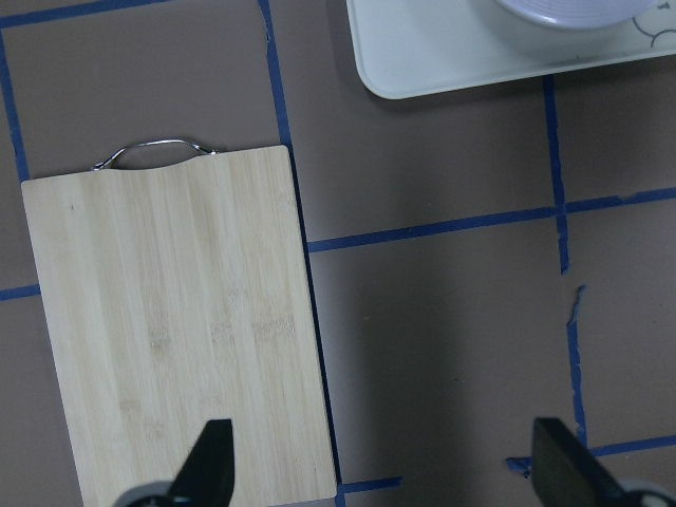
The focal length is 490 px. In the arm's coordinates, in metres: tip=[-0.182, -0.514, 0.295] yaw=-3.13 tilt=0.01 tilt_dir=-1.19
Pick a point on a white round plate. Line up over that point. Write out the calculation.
White round plate: pixel (597, 16)
Where the gripper would land: (355, 286)
Gap right in the image ≈ 0.210 m
Gap up in the image ≈ 0.235 m
Image right, in the arm's axes = (cos(yaw), sin(yaw)) = (cos(-3.13), sin(-3.13)) = (-1.000, -0.012)
Image up, in the arm's axes = (-sin(yaw), cos(yaw)) = (0.012, -1.000)
Move = gap right · image right + gap up · image up = 0.210 · (-1.000, -0.012) + 0.235 · (0.012, -1.000) = (-0.207, -0.238) m
Goal = tip + move = (-0.182, -0.514) + (-0.207, -0.238) = (-0.389, -0.752) m
Length of the move = √((-0.207)² + (-0.238)²) = 0.315 m
Lined up already (within 0.02 m)? 0.315 ≥ 0.02, so no
